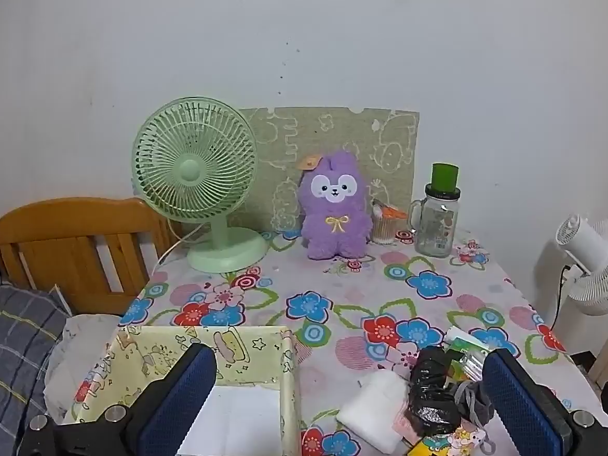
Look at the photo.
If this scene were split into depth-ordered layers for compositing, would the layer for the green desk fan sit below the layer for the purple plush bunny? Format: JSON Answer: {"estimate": "no"}
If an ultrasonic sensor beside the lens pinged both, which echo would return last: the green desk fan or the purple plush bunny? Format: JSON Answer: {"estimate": "the purple plush bunny"}
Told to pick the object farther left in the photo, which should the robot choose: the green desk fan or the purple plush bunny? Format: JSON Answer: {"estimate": "the green desk fan"}
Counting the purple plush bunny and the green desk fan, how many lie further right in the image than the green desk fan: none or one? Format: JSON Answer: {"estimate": "one"}
